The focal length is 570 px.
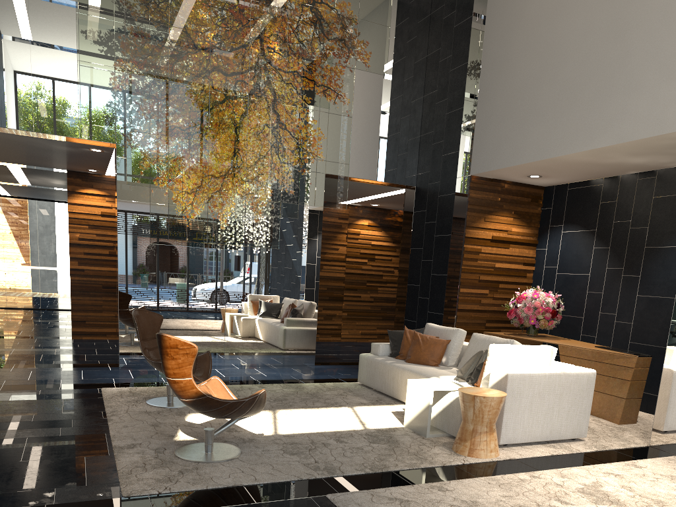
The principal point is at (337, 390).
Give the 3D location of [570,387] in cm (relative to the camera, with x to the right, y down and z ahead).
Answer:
(207, -2, 508)

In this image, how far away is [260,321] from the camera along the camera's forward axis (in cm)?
825

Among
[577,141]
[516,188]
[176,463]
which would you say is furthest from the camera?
[516,188]

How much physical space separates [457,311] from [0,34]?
250 inches

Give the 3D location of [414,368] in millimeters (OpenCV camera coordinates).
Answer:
(841, -238, 6279)

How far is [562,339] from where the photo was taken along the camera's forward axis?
738 centimetres

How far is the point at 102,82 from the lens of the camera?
6050 millimetres

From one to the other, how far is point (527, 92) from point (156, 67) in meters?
4.21

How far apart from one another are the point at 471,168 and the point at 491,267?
4.48 ft

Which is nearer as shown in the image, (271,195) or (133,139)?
(133,139)

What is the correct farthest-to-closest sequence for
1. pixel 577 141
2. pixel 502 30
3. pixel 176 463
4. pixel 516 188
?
1. pixel 516 188
2. pixel 502 30
3. pixel 577 141
4. pixel 176 463

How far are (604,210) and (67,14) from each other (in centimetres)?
685

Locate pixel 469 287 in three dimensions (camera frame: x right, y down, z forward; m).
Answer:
(1.84, -1.44, 7.97)

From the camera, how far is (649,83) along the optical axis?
5221mm

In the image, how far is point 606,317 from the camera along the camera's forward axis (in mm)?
7238

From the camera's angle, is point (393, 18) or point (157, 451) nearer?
point (157, 451)

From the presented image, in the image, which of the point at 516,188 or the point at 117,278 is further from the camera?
the point at 516,188

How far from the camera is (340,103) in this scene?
714cm

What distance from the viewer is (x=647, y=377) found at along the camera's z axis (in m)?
6.74

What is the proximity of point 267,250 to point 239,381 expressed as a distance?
2.12 metres

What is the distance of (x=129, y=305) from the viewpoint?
747 cm

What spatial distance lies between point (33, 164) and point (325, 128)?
506cm

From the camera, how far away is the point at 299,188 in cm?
715
